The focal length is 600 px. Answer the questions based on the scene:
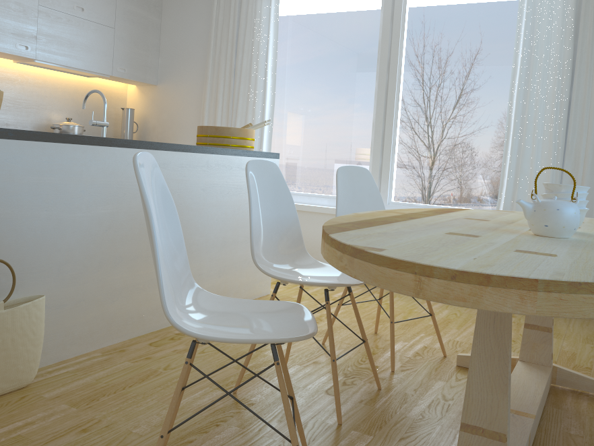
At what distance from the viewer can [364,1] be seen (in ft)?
15.7

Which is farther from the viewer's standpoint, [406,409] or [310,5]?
[310,5]

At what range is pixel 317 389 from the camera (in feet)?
7.98

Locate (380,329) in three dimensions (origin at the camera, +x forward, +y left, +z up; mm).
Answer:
(3388, -468, -591)

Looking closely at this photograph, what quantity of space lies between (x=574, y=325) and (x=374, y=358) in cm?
166

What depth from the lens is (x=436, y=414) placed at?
2.27 m

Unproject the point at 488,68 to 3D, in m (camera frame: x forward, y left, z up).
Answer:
(4.38, -1.41, 1.14)

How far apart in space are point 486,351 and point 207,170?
208 centimetres

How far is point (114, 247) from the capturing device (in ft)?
8.87

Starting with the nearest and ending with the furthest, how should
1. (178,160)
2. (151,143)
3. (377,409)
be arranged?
(377,409)
(151,143)
(178,160)

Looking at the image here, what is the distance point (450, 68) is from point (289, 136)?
1.47 m

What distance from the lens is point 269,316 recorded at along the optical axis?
67.5 inches

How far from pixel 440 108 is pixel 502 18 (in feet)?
2.53

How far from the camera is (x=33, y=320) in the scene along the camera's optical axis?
7.22 ft

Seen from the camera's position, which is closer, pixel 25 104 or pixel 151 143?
pixel 151 143

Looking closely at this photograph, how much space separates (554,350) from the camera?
3.23 metres

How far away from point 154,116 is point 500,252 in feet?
16.0

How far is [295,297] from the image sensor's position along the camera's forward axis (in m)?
4.00

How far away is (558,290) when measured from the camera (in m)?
1.06

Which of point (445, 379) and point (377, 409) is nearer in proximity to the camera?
point (377, 409)

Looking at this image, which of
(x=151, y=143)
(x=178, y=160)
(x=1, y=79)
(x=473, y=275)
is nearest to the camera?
(x=473, y=275)

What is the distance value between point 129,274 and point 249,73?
9.22ft

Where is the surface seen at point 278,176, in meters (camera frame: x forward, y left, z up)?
(2.54, 0.08, 0.20)
